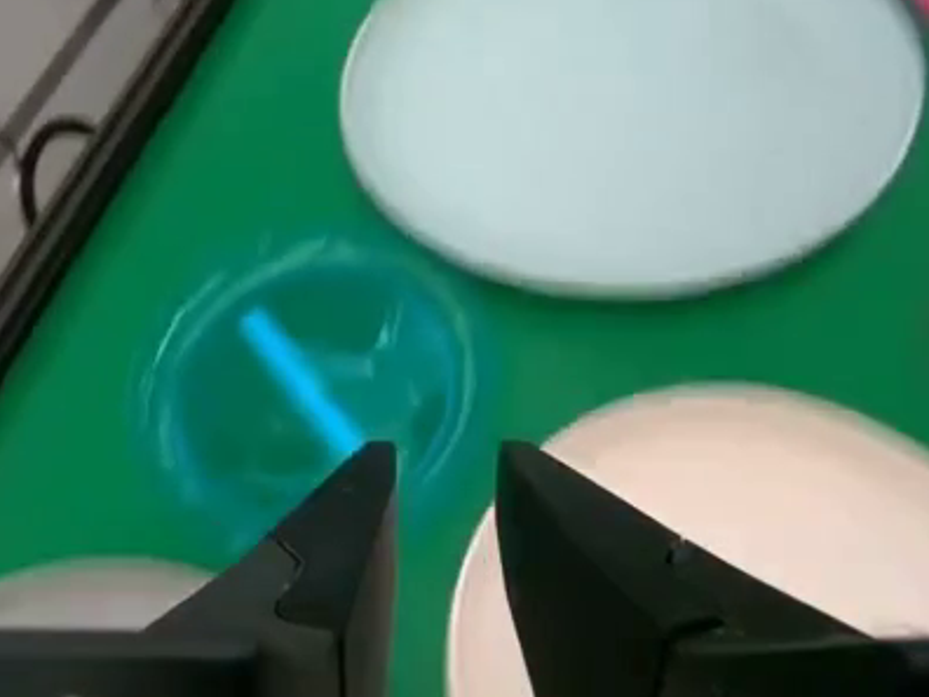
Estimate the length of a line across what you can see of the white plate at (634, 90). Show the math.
Physical span ≈ 26.0 cm
Opposite edges: (341, 111), (918, 111)
Span in the image = 918 − 341 = 577 px
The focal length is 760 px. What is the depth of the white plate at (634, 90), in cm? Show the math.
Distance from the camera = focal length × physical span / span in the image = 760 × 26.0 / 577 = 34.2 cm
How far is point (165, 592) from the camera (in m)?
0.27
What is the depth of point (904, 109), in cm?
33.2
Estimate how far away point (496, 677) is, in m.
0.25
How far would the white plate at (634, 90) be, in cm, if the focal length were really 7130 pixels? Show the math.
Distance from the camera = focal length × physical span / span in the image = 7130 × 26.0 / 577 = 321.3 cm
